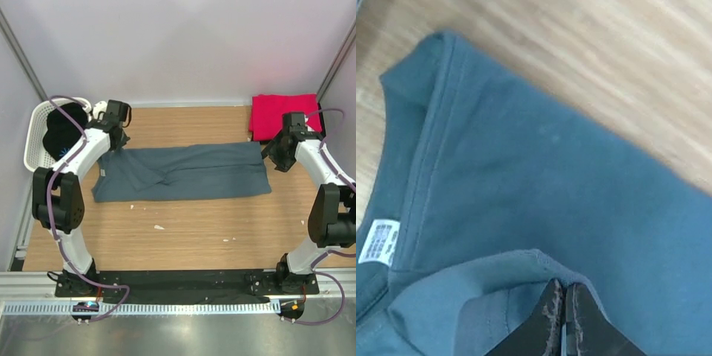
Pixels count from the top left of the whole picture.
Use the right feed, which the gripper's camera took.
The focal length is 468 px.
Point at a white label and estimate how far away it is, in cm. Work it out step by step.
Pixel: (379, 241)
Edge pixels: (366, 239), (395, 245)
Size in the image = √((395 − 366)² + (245 − 239)²) = 30 px
Actual size ≈ 1.4 cm
Depth = focal length × actual size / size in the image = 468 × 1.4 / 30 = 21.8 cm
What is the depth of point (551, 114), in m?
0.234
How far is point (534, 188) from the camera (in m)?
0.243
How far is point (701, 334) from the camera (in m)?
0.273
